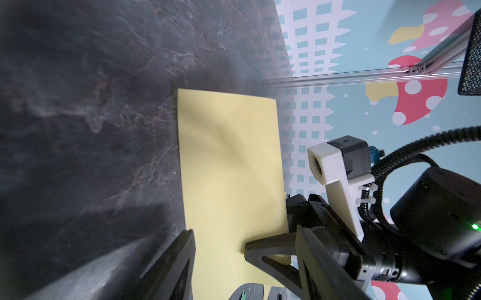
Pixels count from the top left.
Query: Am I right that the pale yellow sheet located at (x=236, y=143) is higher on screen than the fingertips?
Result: yes
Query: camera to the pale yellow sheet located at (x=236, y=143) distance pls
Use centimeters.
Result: 12.5
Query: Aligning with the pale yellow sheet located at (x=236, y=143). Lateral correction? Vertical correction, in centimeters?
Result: left 0.5, up 3.3
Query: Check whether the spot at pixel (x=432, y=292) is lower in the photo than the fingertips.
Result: yes
